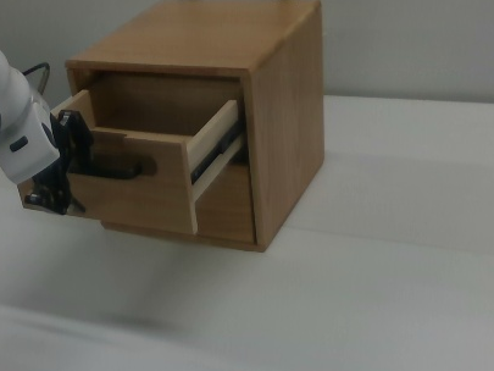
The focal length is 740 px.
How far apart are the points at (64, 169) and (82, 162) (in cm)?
7.3
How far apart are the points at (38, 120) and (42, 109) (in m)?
0.026
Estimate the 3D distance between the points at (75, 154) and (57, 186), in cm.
4.8
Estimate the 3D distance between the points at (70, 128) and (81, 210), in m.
0.117
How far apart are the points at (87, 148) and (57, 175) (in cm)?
8.1
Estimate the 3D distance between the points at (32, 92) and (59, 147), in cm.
8.6
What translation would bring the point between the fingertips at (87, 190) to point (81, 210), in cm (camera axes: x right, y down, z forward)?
-0.6, 2.9, -1.7
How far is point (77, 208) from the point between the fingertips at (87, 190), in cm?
3.8
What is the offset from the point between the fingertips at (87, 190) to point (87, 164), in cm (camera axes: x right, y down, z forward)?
0.3, -3.6, -2.1
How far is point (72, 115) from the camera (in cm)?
97.4
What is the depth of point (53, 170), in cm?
95.2
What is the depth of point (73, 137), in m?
1.012
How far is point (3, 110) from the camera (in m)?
0.814
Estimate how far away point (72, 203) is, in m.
1.010
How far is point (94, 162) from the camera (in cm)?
104.1
